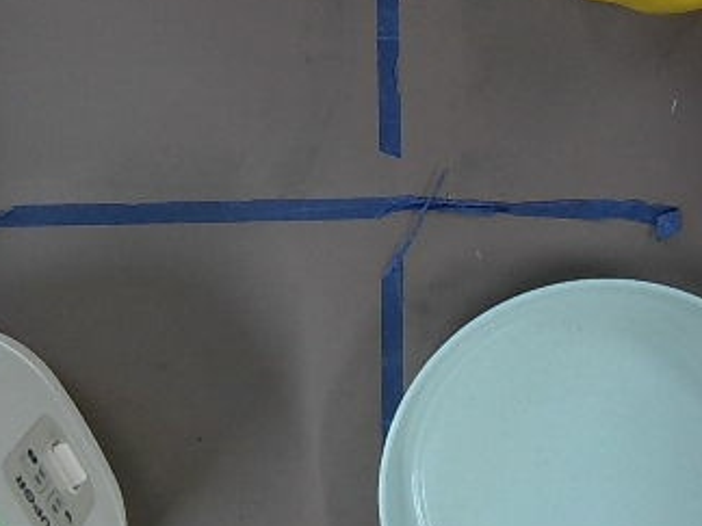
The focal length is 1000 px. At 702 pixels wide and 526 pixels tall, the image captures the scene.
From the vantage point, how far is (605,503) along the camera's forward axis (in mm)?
480

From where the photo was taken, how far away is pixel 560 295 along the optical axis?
452mm

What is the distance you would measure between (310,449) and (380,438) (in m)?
0.033

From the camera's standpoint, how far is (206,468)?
481mm

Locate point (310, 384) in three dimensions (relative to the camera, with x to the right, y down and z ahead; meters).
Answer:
(-0.019, 0.057, 0.475)

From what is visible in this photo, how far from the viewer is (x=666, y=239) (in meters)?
0.465

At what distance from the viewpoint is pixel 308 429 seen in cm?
47.8

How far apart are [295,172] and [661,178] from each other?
0.168 m

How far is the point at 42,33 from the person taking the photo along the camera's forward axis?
0.444 meters

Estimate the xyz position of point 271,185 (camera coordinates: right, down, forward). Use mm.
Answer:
(-36, -36, 457)

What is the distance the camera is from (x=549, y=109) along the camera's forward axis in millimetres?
453

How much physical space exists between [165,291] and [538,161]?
18.2cm

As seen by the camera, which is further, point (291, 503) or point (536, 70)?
point (291, 503)

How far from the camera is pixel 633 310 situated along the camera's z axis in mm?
457

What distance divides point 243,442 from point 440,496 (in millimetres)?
97

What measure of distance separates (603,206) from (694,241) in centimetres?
4.6

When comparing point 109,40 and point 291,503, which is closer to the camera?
point 109,40

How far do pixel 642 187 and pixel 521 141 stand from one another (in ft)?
0.197

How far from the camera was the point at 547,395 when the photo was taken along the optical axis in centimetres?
46.9

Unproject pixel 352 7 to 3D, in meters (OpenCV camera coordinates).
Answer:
(0.000, -0.114, 0.444)
